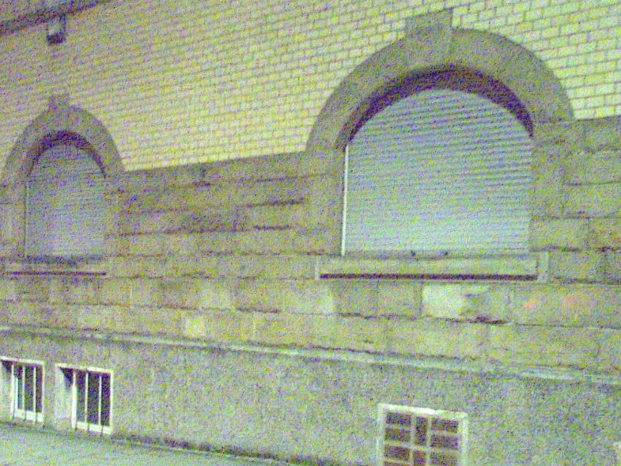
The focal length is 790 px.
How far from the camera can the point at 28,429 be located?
9093 millimetres

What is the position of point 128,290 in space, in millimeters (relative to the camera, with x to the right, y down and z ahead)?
(-1981, 603, 8427)

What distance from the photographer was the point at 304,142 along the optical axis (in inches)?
291

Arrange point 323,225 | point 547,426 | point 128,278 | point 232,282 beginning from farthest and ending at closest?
point 128,278, point 232,282, point 323,225, point 547,426

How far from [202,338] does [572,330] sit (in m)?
3.46

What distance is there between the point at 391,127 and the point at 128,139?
3.05 meters

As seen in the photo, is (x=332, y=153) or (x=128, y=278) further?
(x=128, y=278)

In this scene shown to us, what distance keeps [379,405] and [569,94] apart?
2713mm

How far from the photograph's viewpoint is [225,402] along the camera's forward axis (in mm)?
7553

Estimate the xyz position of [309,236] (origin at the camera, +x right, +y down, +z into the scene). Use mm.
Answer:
(-25, 30, 7232)

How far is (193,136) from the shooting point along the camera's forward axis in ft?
26.5

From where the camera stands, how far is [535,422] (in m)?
6.06

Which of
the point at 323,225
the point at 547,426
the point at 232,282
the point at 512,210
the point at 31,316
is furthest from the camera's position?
the point at 31,316

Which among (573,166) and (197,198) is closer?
(573,166)

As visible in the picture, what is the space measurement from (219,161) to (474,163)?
2.48 meters

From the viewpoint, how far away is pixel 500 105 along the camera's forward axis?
22.0 feet

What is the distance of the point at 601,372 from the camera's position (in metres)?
5.88

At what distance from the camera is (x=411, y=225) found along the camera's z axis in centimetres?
701

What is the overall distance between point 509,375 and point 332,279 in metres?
1.72

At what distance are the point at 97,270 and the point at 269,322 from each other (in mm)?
2391

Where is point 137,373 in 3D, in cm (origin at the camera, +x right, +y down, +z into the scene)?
(-185, 146, 823)

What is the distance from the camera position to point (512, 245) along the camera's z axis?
21.4 ft

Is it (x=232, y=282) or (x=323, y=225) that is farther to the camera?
(x=232, y=282)
